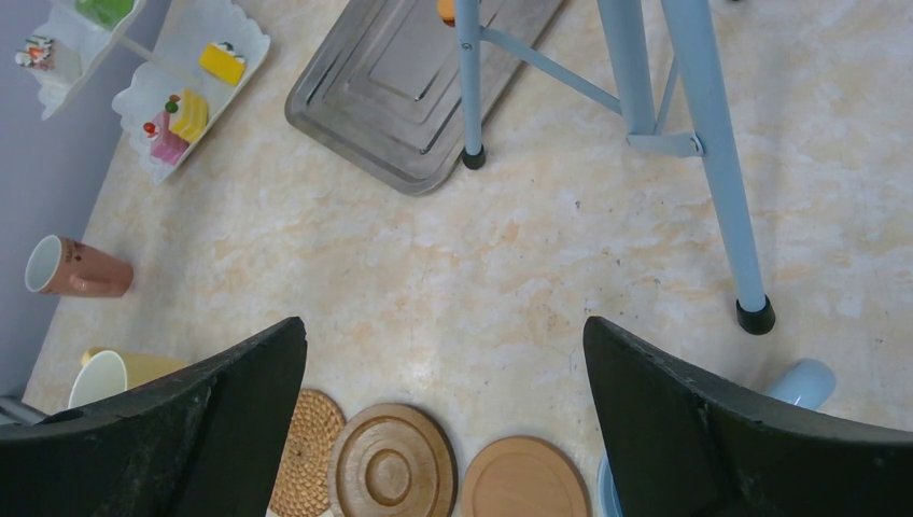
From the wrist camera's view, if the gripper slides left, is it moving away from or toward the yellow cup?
toward
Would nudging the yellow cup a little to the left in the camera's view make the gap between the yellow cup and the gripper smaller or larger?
larger
